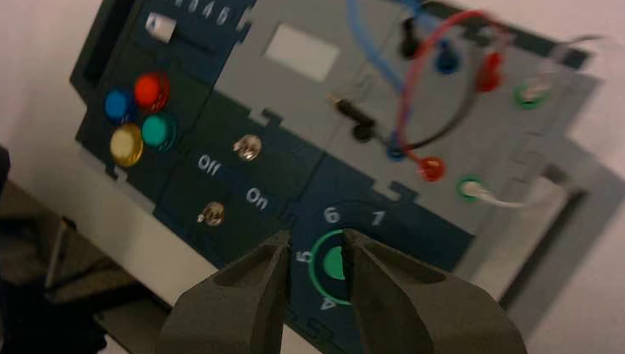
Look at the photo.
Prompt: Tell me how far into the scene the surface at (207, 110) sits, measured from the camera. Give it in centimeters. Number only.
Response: 27

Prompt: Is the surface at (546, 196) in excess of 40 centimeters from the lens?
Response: no

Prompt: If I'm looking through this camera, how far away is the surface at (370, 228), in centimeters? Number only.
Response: 22

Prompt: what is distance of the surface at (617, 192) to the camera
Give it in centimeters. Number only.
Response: 19

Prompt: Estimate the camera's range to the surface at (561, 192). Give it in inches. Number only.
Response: 8

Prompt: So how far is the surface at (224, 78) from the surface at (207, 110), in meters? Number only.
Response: 0.03

